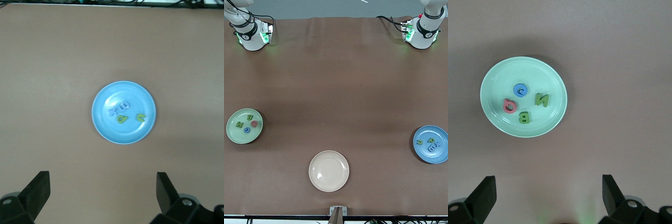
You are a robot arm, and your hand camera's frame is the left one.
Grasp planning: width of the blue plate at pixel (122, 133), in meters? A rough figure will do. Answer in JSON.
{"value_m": 0.20}
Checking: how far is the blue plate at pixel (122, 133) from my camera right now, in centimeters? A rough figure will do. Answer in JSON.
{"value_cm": 59}
